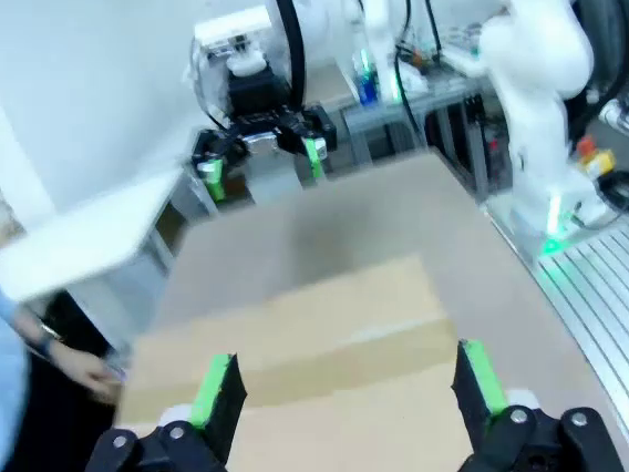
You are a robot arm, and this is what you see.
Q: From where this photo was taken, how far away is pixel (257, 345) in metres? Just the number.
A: 0.39
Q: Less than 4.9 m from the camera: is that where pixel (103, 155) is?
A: yes
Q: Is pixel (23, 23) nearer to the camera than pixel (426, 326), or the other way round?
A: pixel (426, 326)
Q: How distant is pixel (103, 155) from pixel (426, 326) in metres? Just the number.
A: 2.12
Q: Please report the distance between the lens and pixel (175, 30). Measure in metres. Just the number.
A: 2.58
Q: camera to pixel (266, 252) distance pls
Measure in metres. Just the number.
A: 0.71
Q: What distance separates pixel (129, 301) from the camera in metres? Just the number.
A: 1.75
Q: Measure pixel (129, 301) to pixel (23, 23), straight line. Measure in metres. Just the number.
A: 1.49
